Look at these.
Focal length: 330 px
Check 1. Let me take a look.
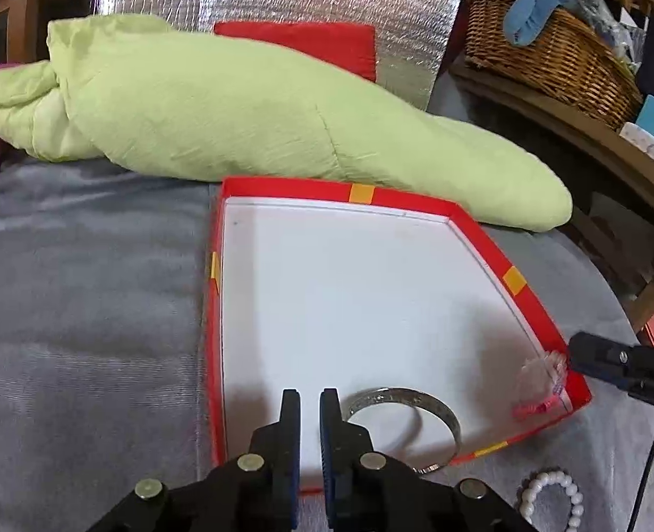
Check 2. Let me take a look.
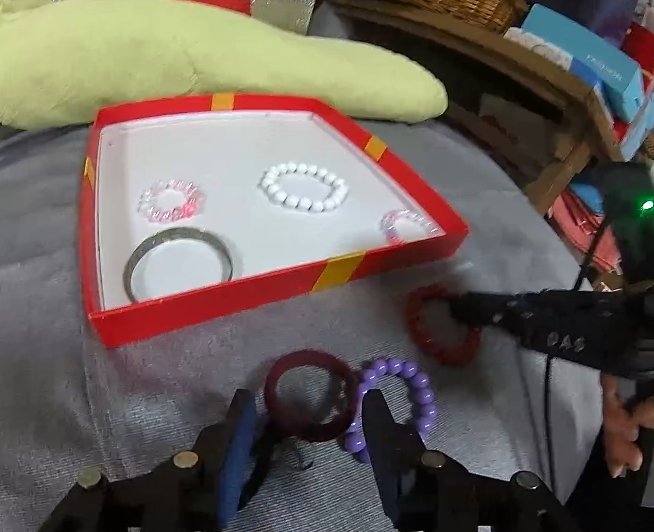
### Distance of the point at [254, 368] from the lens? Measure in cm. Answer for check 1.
17.9 cm.

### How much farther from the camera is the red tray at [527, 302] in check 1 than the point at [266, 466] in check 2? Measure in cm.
14.1 cm.

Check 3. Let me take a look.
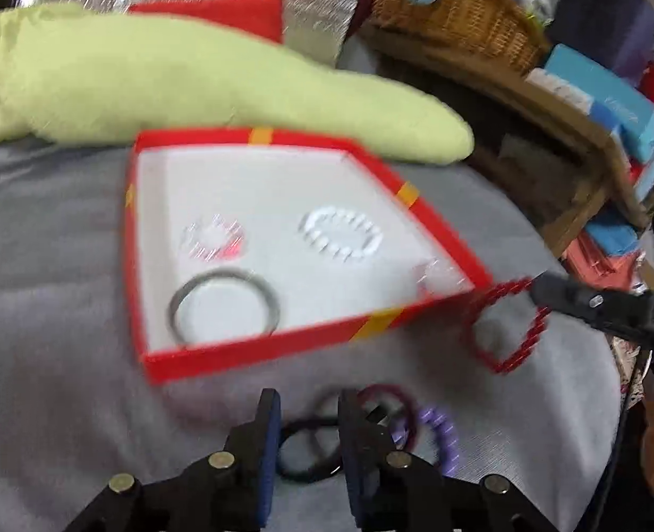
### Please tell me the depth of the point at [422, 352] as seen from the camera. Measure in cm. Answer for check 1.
21.2 cm.

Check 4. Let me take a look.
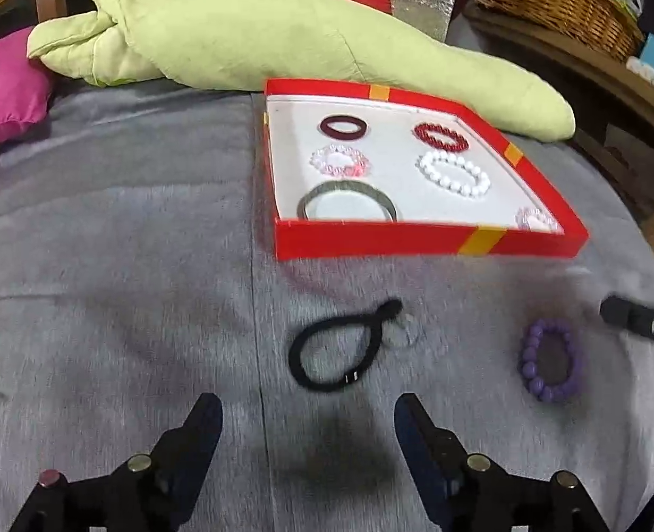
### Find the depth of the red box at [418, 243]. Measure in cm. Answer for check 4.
19.8 cm.

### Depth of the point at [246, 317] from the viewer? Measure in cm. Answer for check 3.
18.5 cm.

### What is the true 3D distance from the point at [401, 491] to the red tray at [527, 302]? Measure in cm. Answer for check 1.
26.5 cm.

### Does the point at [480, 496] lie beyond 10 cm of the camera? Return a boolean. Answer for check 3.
False

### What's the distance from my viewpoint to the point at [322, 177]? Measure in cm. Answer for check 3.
34.9 cm.

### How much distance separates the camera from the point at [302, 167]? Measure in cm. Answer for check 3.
35.5 cm.

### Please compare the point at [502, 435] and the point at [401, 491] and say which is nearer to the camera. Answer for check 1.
The point at [401, 491].

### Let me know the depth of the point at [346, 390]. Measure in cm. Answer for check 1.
17.8 cm.

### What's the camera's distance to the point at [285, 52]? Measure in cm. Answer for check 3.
36.1 cm.

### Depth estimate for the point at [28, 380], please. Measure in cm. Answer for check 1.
13.3 cm.

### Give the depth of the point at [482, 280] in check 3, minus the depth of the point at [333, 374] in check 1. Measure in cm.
7.8 cm.

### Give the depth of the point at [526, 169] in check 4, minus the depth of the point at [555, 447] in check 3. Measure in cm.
11.4 cm.

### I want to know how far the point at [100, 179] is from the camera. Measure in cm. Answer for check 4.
24.2 cm.

